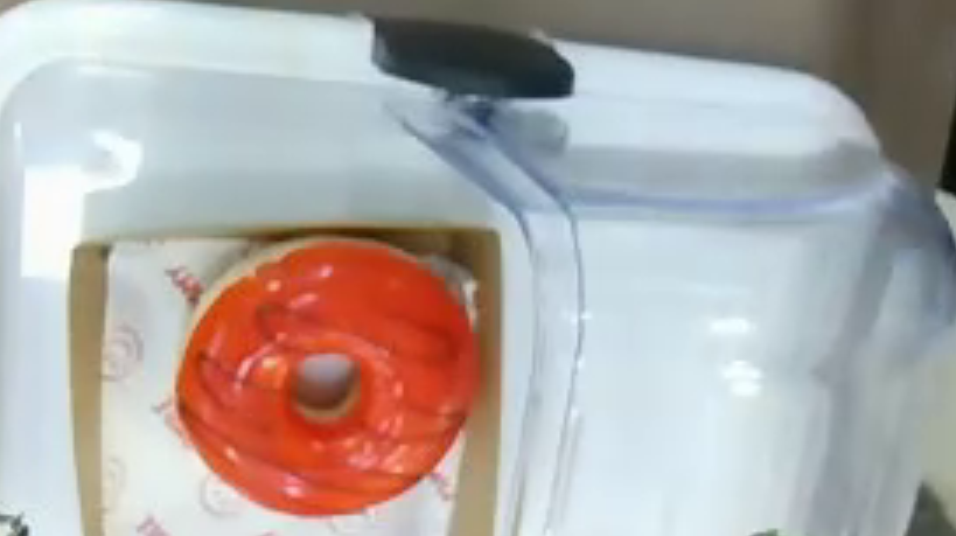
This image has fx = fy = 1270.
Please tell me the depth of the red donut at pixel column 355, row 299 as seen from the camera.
roughly 37.5 cm

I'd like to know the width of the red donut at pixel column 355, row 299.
roughly 9.2 cm

